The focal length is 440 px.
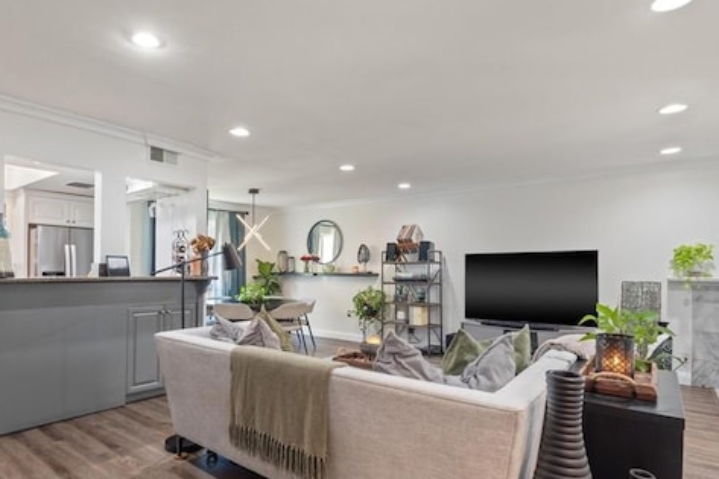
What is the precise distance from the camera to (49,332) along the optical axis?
3151 millimetres

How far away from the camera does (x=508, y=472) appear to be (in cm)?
149

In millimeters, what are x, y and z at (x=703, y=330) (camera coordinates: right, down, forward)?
(3498, 955, 4808)

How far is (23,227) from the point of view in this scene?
5117mm

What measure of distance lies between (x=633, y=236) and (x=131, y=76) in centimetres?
541

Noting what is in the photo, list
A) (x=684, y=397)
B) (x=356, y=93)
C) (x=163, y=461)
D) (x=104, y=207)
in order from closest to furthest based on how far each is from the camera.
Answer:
1. (x=163, y=461)
2. (x=356, y=93)
3. (x=104, y=207)
4. (x=684, y=397)

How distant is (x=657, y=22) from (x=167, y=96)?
2846 mm

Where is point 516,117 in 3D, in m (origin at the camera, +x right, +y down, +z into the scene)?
(1.19, -0.93, 3.62)

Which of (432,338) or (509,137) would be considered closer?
(509,137)

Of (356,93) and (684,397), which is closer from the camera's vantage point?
(356,93)

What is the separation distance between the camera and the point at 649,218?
535 centimetres

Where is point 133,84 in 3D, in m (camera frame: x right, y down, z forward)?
(-1.49, -1.01, 2.83)

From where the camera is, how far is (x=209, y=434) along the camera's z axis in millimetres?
2465

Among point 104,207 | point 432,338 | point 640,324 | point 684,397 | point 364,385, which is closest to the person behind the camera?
point 364,385

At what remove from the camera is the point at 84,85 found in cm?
283

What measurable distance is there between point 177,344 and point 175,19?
5.76ft

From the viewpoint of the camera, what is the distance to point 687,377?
489 centimetres

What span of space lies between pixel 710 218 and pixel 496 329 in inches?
99.4

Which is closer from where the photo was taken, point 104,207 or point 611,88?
point 611,88

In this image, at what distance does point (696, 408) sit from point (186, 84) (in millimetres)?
4949

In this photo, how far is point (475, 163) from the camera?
5.13 metres

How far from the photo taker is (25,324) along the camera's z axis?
302 cm

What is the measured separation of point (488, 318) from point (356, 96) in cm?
408
